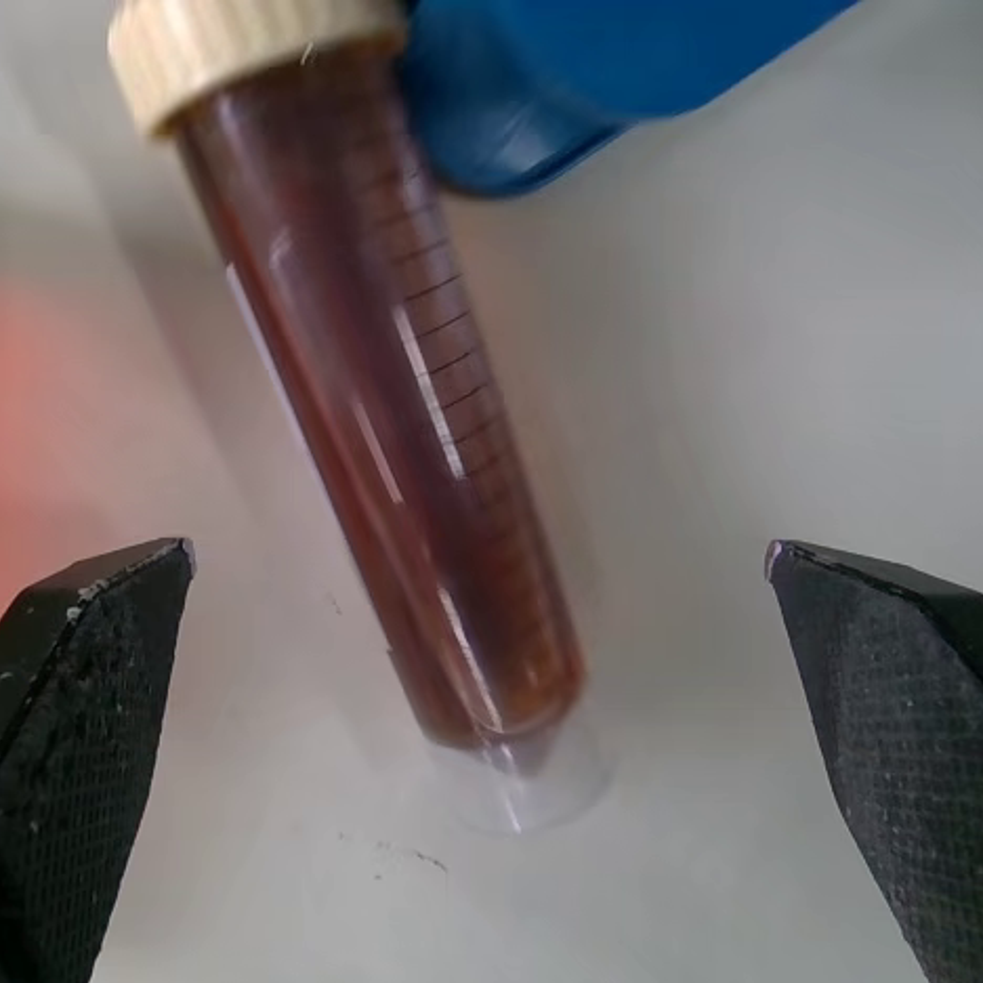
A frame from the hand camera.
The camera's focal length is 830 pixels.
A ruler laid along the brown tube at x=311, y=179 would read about 9 cm.
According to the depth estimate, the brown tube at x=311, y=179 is 9 cm from the camera.
